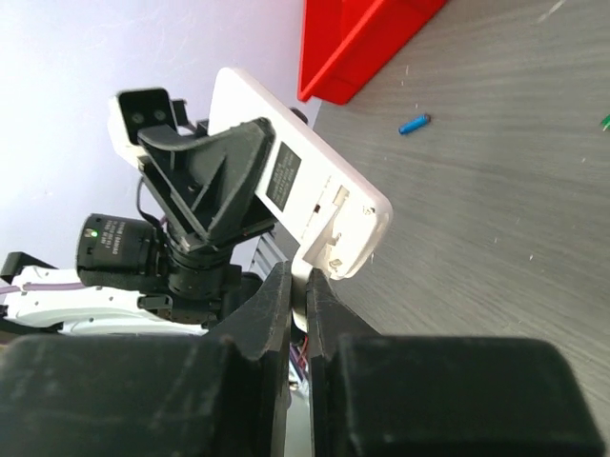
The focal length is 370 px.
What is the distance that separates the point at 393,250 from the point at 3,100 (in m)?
0.648

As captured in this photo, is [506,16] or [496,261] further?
[506,16]

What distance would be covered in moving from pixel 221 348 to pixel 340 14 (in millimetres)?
778

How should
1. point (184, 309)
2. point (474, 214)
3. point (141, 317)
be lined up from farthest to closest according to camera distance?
1. point (141, 317)
2. point (184, 309)
3. point (474, 214)

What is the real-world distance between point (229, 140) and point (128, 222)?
15.3 cm

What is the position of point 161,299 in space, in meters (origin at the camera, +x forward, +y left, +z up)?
(0.364, 0.142, -0.070)

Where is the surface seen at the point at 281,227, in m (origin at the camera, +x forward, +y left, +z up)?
(0.731, 0.049, 0.002)

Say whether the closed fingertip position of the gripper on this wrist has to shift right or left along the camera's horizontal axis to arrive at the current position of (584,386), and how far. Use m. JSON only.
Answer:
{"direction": "right", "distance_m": 0.026}

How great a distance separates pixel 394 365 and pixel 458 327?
0.326 metres

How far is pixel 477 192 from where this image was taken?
339mm

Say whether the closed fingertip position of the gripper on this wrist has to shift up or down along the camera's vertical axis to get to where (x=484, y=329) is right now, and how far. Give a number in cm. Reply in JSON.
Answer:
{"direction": "down", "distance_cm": 6.5}

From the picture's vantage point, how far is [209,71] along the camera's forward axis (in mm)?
682

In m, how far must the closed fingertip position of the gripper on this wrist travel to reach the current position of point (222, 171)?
0.099

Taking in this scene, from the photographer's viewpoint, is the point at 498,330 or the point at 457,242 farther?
the point at 457,242

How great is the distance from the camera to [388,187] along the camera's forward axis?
45.9cm

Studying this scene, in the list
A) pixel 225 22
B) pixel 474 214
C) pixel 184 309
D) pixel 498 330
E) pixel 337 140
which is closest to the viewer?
pixel 498 330

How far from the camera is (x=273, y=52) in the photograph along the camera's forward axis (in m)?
0.711

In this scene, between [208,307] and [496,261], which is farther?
[208,307]

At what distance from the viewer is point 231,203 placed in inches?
8.35

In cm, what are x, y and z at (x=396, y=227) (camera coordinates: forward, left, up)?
(42.8, -10.4, 0.1)

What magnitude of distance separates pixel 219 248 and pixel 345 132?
0.401m

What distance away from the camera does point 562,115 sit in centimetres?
28.4

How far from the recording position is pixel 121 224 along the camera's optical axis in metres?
0.304

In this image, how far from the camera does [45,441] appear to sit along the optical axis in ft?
0.093

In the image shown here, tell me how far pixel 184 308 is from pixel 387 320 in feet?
0.697

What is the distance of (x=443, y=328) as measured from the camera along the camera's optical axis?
1.109 feet

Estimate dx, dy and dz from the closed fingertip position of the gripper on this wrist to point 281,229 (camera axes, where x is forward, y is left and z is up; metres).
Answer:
(0.580, 0.046, 0.014)
